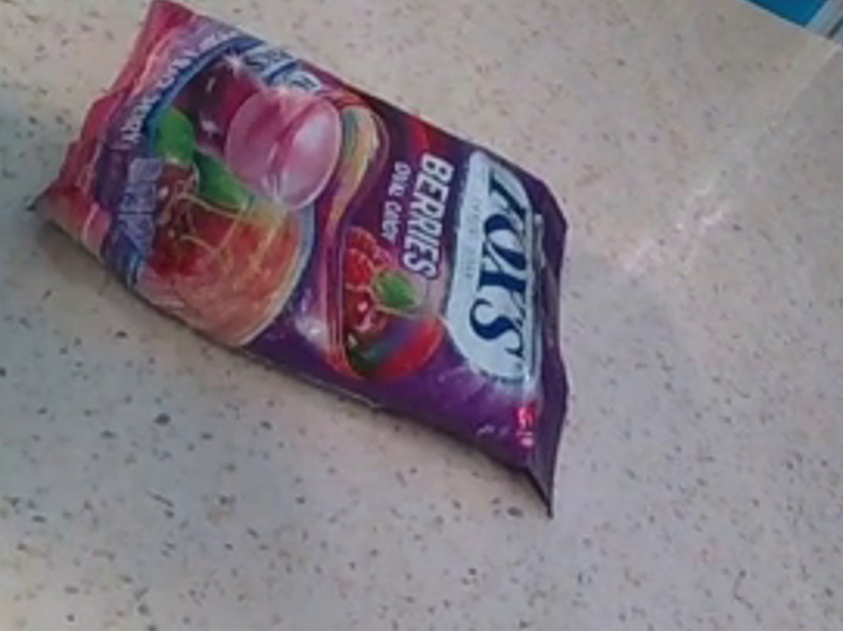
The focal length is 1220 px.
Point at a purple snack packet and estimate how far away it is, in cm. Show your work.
Location: (318, 228)
Edges: (87, 115), (558, 347)
Size in the image = sqrt((558 - 87)^2 + (347 - 115)^2) = 525 px
Real size ≈ 15.3 cm
Depth = focal length * real size / size in the image = 1220 * 15.3 / 525 = 35.6 cm
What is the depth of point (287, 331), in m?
0.325
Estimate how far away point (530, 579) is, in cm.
34.5
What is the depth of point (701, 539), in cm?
39.6
